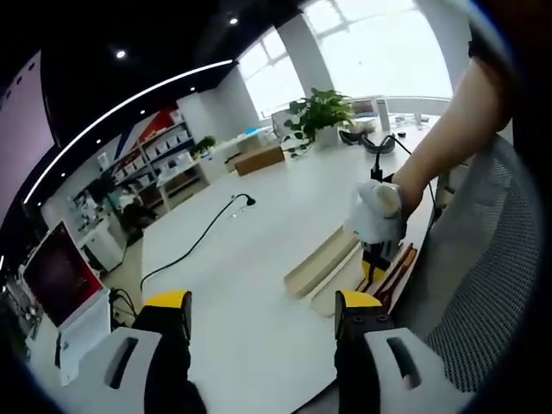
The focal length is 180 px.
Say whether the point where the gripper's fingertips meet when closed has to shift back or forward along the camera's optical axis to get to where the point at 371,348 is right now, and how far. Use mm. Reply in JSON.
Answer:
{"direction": "back", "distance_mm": 75}

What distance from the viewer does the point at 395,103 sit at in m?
1.65

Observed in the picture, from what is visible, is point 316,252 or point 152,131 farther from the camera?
point 152,131

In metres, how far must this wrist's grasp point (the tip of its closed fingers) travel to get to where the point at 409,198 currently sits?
0.22

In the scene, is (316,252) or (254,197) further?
(254,197)

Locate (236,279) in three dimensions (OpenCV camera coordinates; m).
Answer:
(-0.084, 0.173, 0.416)

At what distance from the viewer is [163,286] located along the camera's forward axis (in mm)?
469

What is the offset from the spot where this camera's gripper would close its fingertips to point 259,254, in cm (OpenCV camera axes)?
(-2.9, 6.9, 34.5)

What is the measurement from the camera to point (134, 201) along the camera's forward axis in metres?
3.31

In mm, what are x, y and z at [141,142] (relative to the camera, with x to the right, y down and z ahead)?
(-3604, -1822, 3860)

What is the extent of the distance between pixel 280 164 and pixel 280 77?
289.5 centimetres

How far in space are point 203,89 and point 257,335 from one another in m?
5.92

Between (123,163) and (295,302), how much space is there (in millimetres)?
5590

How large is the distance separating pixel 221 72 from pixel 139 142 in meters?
2.99

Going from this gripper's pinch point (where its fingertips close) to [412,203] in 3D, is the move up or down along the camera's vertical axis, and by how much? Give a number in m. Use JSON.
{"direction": "up", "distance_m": 0.058}

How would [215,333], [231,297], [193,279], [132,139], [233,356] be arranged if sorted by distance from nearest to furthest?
1. [233,356]
2. [215,333]
3. [231,297]
4. [193,279]
5. [132,139]

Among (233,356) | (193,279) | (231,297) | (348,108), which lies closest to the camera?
(233,356)

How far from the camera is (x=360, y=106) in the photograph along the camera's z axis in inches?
67.04

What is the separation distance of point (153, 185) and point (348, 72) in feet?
16.48

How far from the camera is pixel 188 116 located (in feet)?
14.11

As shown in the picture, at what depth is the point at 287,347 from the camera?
24.0cm

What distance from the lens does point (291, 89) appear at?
2848mm

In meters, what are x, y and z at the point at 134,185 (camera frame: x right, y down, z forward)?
(-3.716, -0.620, 3.936)

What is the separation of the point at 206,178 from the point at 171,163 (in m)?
2.20

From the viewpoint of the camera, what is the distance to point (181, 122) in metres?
4.28

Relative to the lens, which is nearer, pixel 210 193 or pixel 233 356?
pixel 233 356

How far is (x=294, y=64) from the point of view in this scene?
229.4cm
